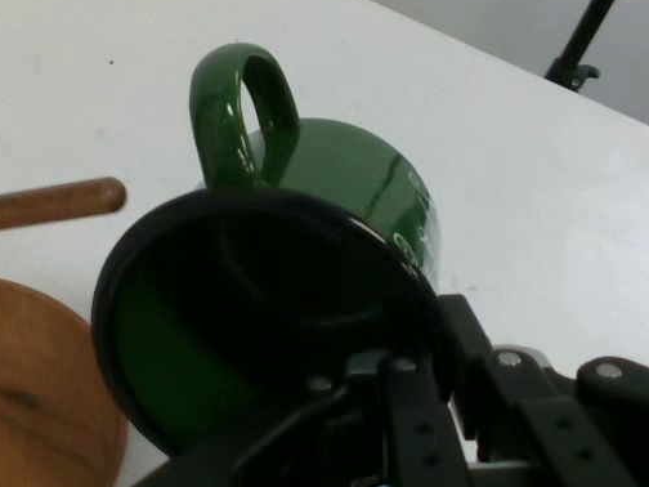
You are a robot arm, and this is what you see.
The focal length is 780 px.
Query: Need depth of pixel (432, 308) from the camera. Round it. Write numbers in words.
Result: seven inches
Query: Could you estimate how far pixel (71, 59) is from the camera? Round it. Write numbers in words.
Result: eighteen inches
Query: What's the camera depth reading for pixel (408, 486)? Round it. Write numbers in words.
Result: four inches
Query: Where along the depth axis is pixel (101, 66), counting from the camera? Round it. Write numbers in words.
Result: eighteen inches
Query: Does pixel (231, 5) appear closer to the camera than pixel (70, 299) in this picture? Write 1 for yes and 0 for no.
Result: 0
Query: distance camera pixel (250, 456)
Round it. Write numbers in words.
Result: five inches
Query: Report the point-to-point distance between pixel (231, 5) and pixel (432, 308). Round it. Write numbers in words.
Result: sixteen inches
